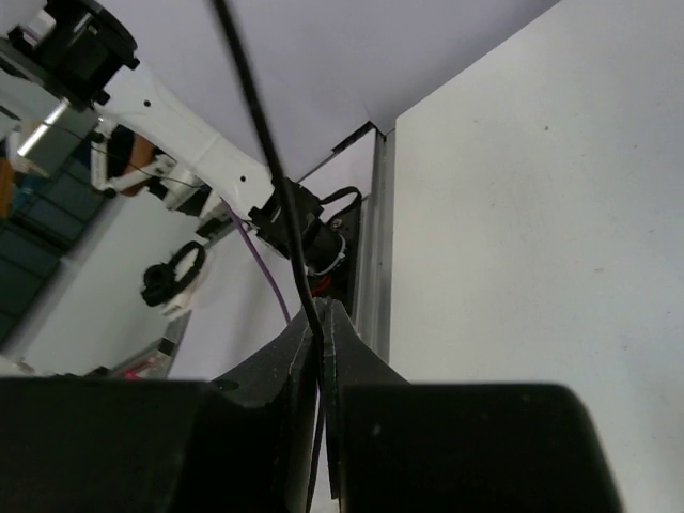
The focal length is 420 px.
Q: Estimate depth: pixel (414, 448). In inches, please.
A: 1.2 in
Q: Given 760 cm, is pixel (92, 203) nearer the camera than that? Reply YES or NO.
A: YES
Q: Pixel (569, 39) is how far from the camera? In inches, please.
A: 20.1 in
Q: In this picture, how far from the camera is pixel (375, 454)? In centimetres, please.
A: 3.1 cm
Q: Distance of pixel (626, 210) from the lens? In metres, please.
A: 0.330 m
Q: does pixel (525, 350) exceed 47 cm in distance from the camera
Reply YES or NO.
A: NO
